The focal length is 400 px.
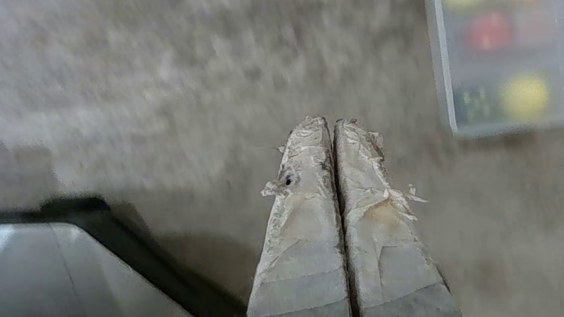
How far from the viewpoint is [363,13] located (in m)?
0.599

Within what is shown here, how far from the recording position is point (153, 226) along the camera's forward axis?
0.632 metres

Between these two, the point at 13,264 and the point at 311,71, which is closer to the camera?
the point at 13,264

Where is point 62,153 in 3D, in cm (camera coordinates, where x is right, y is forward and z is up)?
(-34.7, 64.2, 0.7)

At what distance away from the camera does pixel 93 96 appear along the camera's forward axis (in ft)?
2.087

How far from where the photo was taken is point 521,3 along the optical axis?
0.526 metres

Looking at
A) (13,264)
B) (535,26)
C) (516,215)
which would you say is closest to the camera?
(13,264)

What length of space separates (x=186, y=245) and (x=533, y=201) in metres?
0.534

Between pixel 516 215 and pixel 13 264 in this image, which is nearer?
pixel 13 264

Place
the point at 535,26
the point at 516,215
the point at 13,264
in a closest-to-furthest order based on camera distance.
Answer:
the point at 13,264 < the point at 535,26 < the point at 516,215

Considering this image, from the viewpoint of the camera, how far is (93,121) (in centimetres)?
63.7

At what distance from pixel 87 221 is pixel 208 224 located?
250 mm

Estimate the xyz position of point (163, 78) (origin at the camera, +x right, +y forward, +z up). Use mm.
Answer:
(-184, 626, 124)

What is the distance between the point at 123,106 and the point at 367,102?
1.238 ft

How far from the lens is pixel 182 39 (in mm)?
623

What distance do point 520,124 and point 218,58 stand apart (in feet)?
1.445

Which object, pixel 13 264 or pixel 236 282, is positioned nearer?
pixel 13 264

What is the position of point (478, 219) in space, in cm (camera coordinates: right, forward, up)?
(29.7, 59.4, -9.3)

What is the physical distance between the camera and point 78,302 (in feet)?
1.235

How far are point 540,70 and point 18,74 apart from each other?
778 millimetres

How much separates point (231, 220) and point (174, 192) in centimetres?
9.9

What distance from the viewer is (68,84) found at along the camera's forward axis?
2.096ft

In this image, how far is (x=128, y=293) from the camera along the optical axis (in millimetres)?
372
